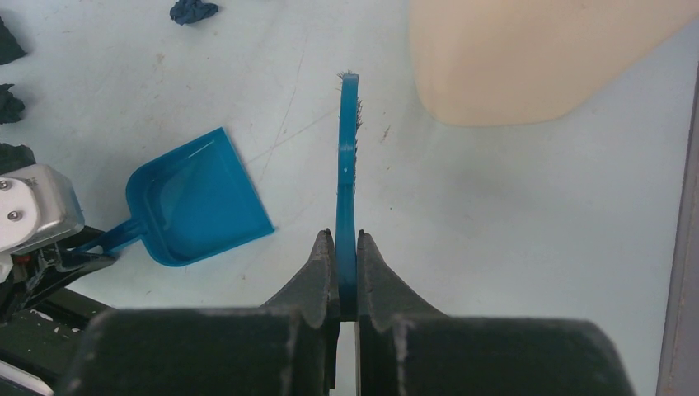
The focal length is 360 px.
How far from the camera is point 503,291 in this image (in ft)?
1.138

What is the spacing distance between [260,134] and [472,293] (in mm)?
276

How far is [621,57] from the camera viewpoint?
27.2 cm

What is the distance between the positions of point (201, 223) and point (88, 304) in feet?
0.432

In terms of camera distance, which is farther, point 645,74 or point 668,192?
point 645,74

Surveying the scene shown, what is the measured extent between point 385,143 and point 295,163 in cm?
10.0

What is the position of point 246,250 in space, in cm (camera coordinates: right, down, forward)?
(-10.7, 5.2, 35.7)

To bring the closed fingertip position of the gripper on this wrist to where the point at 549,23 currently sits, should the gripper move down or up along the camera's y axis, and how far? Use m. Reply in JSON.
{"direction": "up", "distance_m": 0.130}

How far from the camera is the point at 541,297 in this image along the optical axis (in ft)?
1.133

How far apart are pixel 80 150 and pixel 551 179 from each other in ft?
1.680

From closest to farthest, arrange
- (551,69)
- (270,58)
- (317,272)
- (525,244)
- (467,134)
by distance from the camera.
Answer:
(317,272)
(551,69)
(525,244)
(467,134)
(270,58)

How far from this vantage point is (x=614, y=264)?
1.160 feet

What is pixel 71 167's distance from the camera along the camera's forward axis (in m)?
0.380

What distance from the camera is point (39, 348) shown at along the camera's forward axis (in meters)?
0.331

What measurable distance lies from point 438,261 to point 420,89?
0.591 ft

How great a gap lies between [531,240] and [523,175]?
70mm

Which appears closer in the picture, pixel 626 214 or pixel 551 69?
pixel 551 69

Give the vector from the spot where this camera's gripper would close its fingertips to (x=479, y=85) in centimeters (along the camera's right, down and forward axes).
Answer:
(11.1, -11.4, 15.6)

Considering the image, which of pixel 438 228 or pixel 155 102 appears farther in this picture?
pixel 155 102

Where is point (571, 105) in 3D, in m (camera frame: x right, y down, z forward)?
(0.221, -0.094, 0.356)

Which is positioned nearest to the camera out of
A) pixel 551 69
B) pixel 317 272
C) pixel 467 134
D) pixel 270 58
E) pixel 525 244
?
pixel 317 272

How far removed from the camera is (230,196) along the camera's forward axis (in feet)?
1.216

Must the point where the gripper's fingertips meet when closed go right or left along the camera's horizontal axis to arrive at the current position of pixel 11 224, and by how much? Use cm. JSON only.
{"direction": "left", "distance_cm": 18.6}

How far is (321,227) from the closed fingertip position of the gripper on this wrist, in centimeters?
21.7

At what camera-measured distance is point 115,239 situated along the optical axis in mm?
342

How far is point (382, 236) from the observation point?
36.2cm

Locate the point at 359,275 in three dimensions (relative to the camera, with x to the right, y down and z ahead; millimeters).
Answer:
(2, 21, 96)
